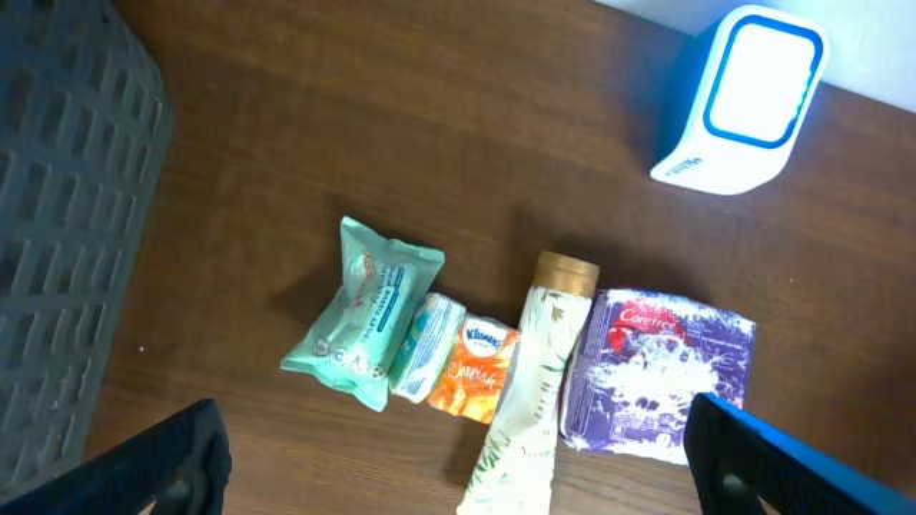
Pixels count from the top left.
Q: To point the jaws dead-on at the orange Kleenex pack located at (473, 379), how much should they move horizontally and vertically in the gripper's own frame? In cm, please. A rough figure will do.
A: right by 1 cm, then down by 16 cm
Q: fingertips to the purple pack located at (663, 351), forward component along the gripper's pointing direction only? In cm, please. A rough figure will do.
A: around 20 cm
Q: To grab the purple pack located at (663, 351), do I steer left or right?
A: right
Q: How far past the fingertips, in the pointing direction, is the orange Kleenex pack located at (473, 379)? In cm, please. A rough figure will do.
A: around 20 cm
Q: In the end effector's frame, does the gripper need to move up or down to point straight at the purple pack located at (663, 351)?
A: down
